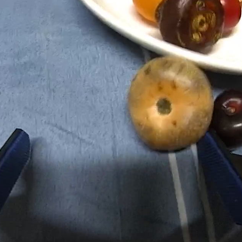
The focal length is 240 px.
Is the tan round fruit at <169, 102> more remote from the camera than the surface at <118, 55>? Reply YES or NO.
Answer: NO
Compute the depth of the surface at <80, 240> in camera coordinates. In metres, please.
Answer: About 0.109 m.
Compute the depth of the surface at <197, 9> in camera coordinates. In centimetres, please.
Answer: 11.1 cm.
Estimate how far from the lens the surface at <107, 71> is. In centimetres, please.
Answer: Its depth is about 14.5 cm.
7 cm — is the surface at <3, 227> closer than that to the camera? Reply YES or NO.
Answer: NO
